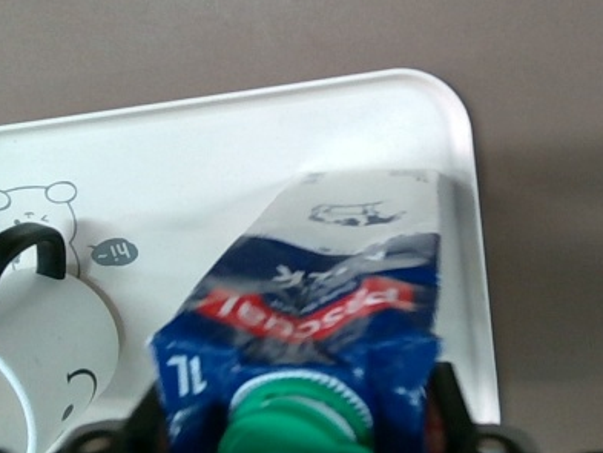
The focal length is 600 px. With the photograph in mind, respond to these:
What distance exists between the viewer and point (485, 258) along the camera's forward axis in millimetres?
293

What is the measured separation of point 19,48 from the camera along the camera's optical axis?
316 mm

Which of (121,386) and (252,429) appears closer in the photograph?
(252,429)

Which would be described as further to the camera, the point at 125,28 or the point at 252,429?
the point at 125,28

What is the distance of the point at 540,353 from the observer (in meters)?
0.306

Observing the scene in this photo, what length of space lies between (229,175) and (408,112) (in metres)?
0.097

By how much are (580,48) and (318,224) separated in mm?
159

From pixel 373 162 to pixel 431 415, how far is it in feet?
0.570

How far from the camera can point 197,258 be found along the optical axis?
0.323 meters

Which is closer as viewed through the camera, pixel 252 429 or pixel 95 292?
pixel 252 429

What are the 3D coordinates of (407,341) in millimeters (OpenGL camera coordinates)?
(21, -22, -118)

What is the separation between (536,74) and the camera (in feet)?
0.886

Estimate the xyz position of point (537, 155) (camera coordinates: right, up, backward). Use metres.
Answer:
(0.116, 0.034, -0.280)

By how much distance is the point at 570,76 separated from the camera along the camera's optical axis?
267 millimetres

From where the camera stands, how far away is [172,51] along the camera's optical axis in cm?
30.1

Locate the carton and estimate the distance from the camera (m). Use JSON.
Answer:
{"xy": [306, 318], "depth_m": 0.142}

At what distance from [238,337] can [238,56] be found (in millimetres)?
195

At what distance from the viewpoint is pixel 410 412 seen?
0.117m
